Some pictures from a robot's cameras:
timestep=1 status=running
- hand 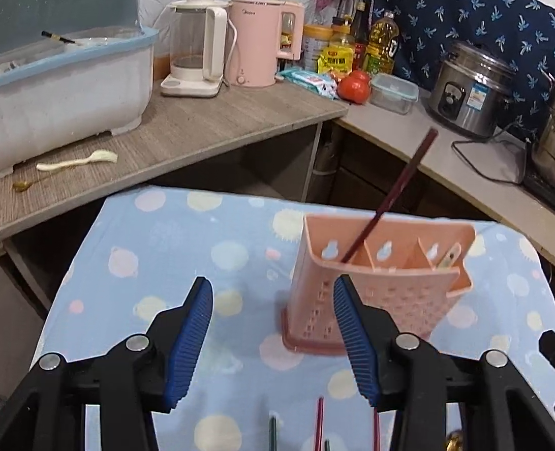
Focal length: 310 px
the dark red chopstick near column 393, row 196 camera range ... 26.0 centimetres
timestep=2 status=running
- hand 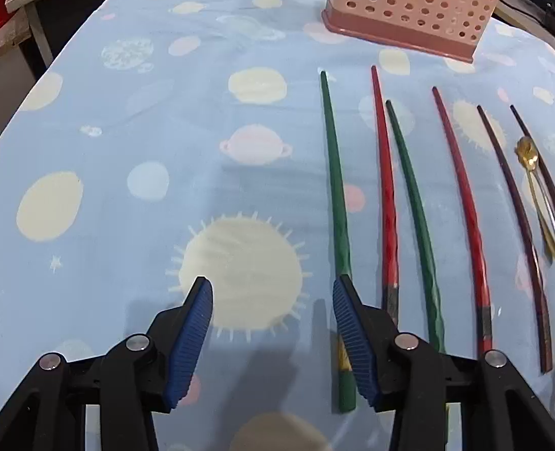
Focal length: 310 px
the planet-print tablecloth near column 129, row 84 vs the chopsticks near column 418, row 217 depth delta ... 3.6 centimetres
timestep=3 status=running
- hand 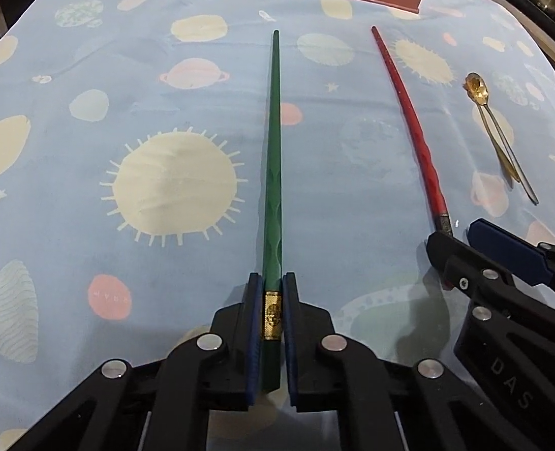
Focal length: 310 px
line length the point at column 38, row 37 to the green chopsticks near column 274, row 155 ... 24.6 centimetres
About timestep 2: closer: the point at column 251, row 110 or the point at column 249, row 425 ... the point at column 249, row 425
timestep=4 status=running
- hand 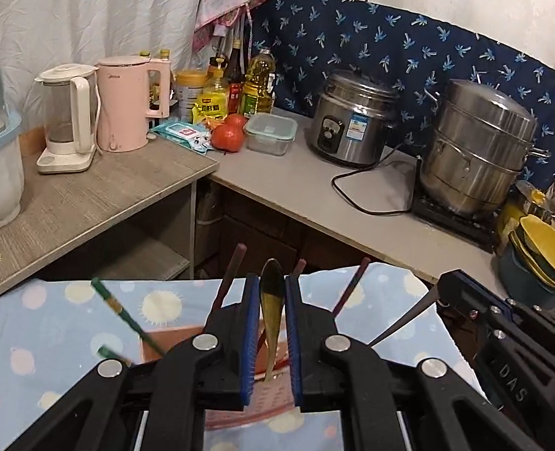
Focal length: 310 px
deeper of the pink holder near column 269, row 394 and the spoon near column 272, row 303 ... the pink holder
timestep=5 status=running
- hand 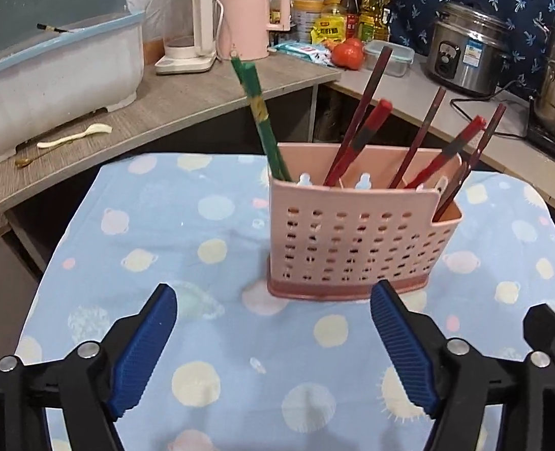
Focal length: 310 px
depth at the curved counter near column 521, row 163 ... 49.9 centimetres
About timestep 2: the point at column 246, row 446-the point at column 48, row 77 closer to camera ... the point at column 246, row 446
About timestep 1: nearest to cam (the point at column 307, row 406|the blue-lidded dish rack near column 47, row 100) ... the point at column 307, row 406
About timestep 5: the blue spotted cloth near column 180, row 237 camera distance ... 36.8 centimetres
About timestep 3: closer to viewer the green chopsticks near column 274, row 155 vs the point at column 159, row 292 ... the point at column 159, row 292
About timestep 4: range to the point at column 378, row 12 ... 85.9 centimetres
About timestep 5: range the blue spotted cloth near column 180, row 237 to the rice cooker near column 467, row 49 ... 84.9 centimetres
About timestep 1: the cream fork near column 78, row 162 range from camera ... 42.0 centimetres
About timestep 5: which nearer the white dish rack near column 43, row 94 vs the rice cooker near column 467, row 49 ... the white dish rack
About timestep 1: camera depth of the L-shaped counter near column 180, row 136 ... 52.0 centimetres
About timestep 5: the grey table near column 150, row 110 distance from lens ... 50.9 centimetres
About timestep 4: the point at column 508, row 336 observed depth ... 11.2 centimetres
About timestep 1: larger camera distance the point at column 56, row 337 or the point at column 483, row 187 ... the point at column 483, row 187
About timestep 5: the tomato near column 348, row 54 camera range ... 76.2 centimetres
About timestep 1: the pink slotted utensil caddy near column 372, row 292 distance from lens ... 24.9 centimetres
